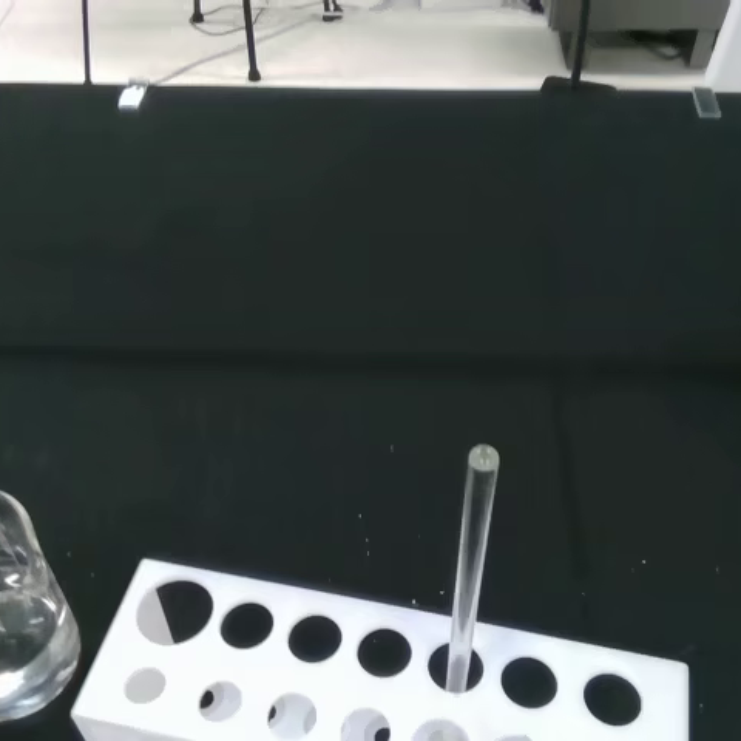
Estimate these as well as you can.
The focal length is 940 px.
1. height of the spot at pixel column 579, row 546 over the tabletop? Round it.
Its height is 0 cm.
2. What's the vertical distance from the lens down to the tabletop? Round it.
The camera is at 44 cm.
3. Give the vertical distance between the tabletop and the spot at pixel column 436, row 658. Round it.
It's 9 cm up.
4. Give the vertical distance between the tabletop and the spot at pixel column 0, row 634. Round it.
It's 7 cm up.
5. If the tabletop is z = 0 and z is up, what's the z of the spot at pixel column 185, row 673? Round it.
It's 9 cm up.
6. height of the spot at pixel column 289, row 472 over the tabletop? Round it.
It's 0 cm up.
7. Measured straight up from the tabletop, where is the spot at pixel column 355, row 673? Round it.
It's 9 cm up.
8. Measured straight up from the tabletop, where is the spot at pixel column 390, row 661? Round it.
Its height is 8 cm.
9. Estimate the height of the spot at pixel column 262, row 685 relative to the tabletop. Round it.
Its height is 9 cm.
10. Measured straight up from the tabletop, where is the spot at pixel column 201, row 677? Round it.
It's 9 cm up.
